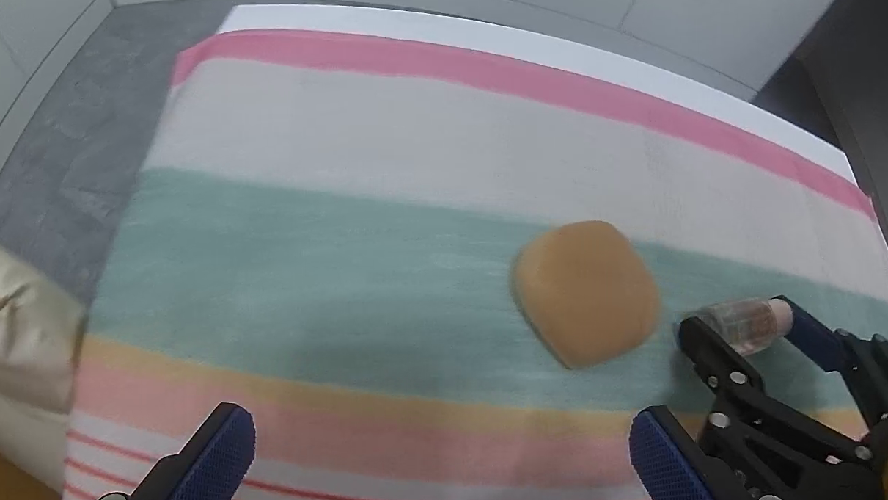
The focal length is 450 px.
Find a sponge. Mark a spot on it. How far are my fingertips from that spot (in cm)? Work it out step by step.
Where the fingertips would meet: pixel (440, 398), depth ≈ 13.1 cm
Sponge: pixel (586, 291), depth ≈ 18.2 cm
Ahead = object depth − fingertip depth = 18.2 − 13.1 = 5.1 cm
Right of the fingertips ≈ 6.1 cm
Down from the fingertips ≈ -3.1 cm
Distance = √(ahead² + right² + down²) = √(5.1² + 6.1² + (-3.1)²) = 8.5 cm
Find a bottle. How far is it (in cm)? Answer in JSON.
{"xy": [743, 326], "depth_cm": 16.9}
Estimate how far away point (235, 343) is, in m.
0.166
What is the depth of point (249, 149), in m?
0.199
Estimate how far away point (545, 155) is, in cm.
22.2
